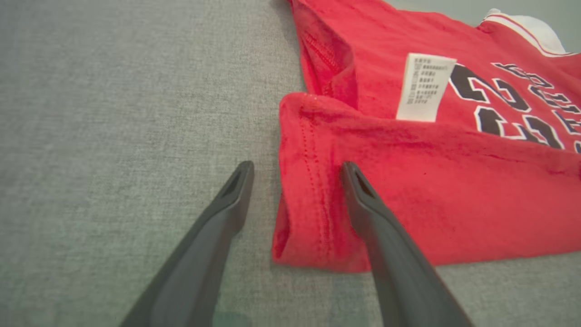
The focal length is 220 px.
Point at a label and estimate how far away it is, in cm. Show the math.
Position in the image: (428, 68)
Opposite edges: (420, 121), (432, 55)
Apparent span = √((432 − 420)² + (121 − 55)²) = 67 px
True span ≈ 3.2 cm
Depth = focal length × true span / apparent span = 220 × 3.2 / 67 = 10.5 cm
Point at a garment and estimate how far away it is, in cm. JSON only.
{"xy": [473, 174], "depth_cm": 12.4}
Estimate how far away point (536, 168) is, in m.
0.14
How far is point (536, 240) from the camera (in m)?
0.12
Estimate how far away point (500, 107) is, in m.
0.17
